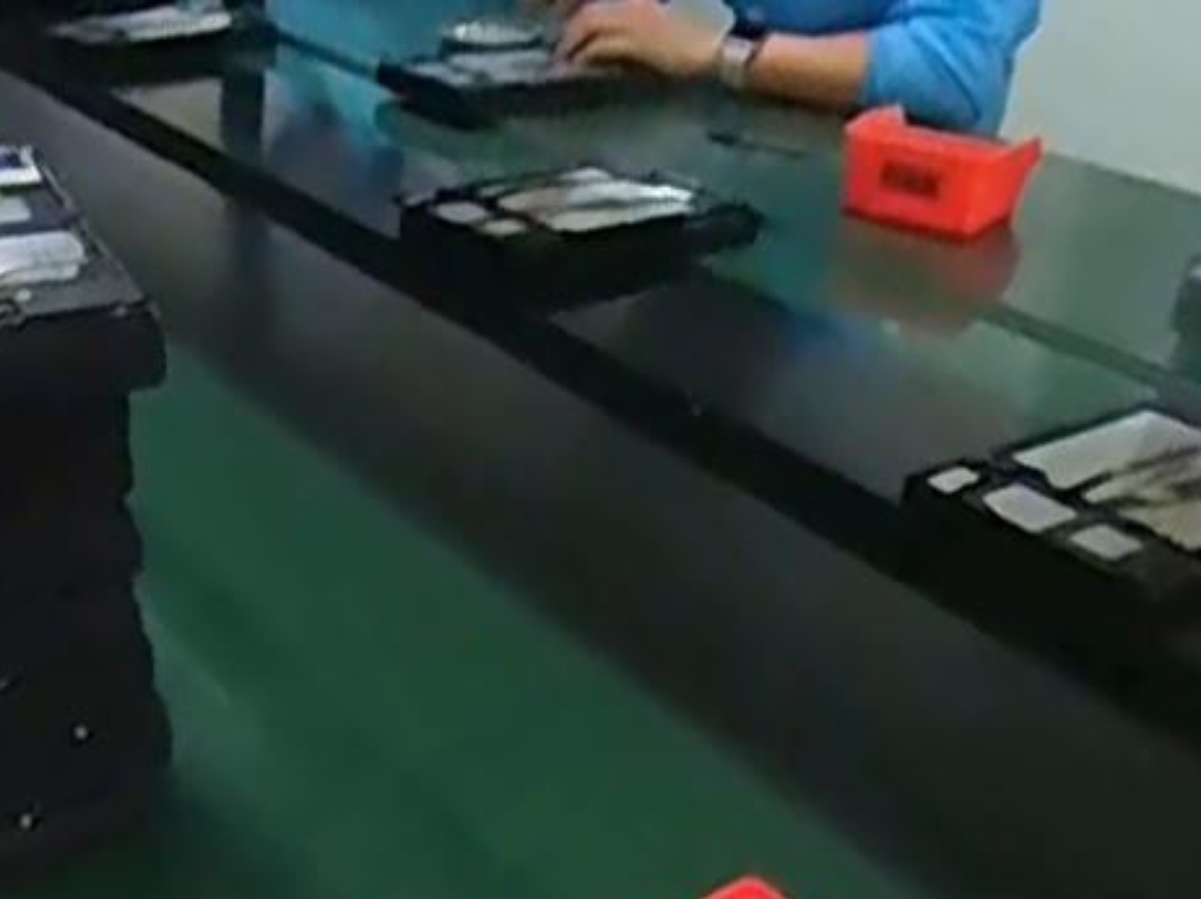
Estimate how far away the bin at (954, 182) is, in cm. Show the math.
Opposite edges: (844, 128), (1034, 169)
Actual size ≈ 15.3 cm
Size in pixels = √((1034 − 844)² + (169 − 128)²) = 194 px
Focal length ≈ 1660 px
Distance from the camera = focal length × actual size ÷ size in pixels = 1660 × 15.3 ÷ 194 = 130.9 cm
